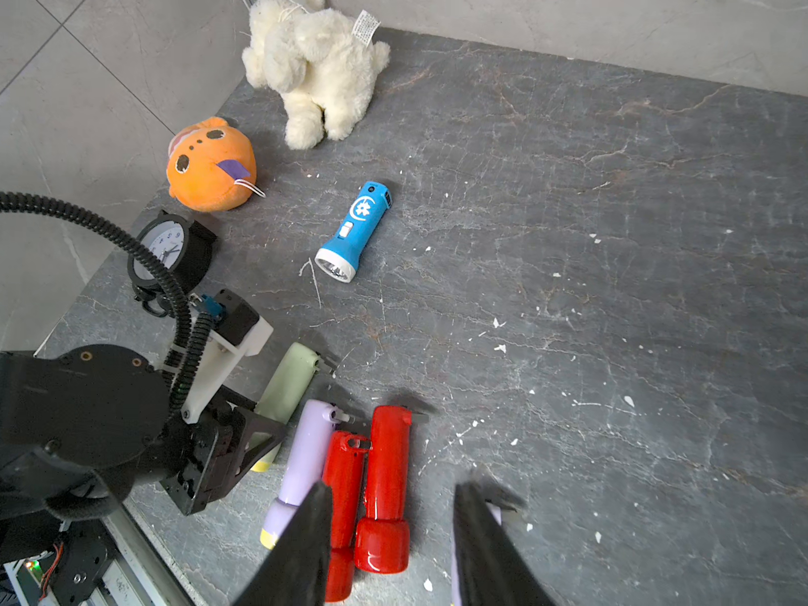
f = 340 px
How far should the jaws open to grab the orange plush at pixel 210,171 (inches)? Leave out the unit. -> 4.2
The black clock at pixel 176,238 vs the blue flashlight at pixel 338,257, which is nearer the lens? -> blue flashlight
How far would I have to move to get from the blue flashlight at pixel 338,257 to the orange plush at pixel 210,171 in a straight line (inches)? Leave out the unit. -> 8.1
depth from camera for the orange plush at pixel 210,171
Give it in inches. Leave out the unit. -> 16.6
